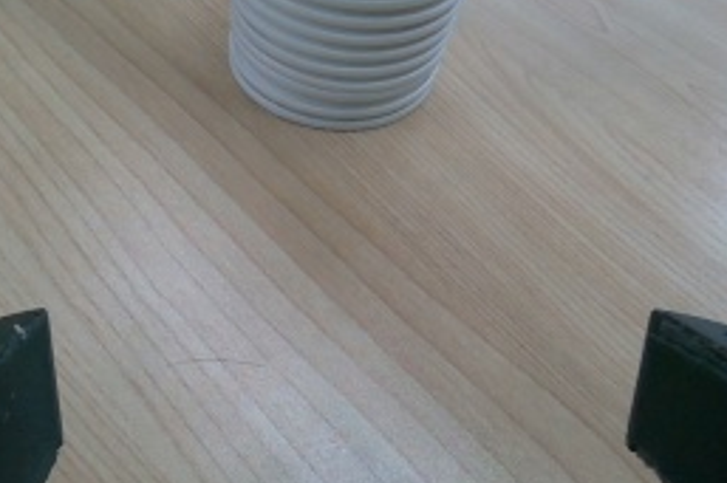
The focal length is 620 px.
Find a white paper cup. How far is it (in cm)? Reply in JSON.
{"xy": [340, 21], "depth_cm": 16.6}
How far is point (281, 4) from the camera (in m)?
0.17
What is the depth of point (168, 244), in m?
0.17
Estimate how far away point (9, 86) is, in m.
0.20
